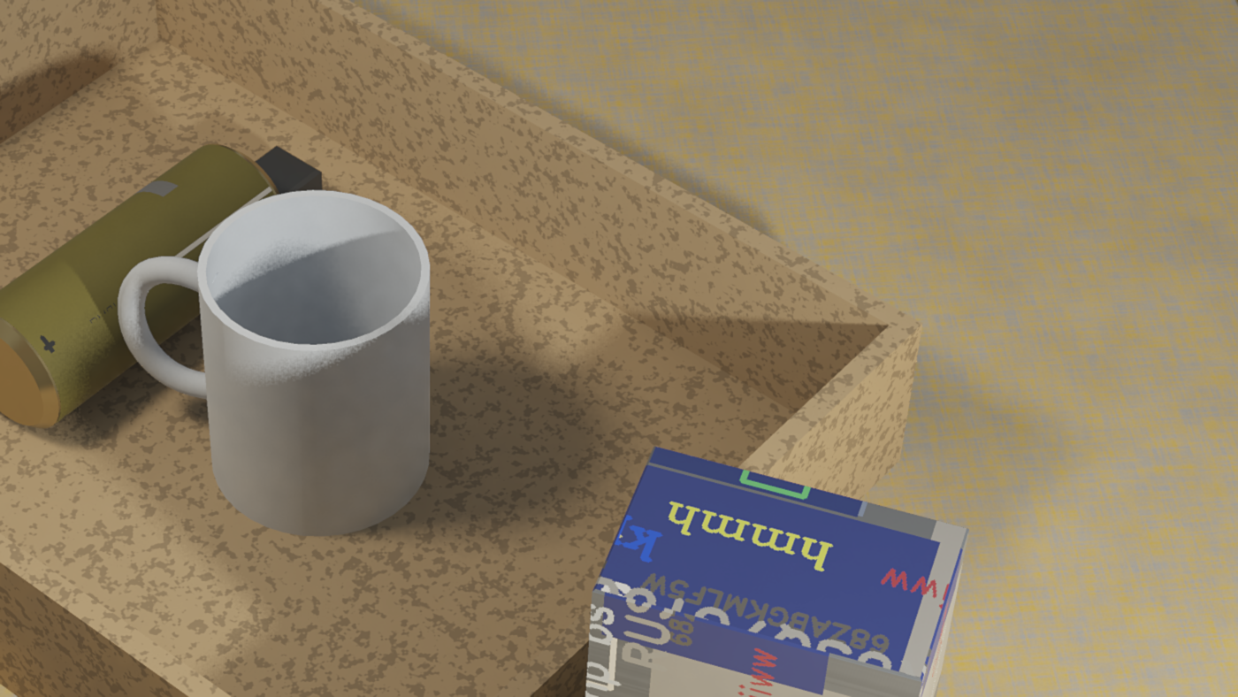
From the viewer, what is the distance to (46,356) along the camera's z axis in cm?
110.5

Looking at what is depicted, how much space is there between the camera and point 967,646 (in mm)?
1090

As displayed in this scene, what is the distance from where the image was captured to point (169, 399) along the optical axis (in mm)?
1154

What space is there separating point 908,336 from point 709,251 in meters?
0.092

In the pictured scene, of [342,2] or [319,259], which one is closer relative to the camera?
[319,259]

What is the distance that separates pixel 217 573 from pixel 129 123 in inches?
10.06

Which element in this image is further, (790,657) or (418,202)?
(418,202)

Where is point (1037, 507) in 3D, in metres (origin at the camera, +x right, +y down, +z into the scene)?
(0.161, 0.061, 1.139)

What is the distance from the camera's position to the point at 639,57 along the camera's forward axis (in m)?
1.317

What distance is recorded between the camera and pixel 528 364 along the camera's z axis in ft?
3.858

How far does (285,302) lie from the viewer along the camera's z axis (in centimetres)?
112.9

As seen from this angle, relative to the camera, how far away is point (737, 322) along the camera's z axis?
1.156 meters

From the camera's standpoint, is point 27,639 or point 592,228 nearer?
point 27,639

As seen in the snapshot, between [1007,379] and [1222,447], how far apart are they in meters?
0.088

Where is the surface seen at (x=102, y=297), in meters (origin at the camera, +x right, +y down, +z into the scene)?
(-0.195, -0.019, 1.123)

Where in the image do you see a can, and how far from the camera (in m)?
(87,275), 1.125 m

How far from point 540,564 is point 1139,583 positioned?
0.737 feet

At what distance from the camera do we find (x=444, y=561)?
1.103 m
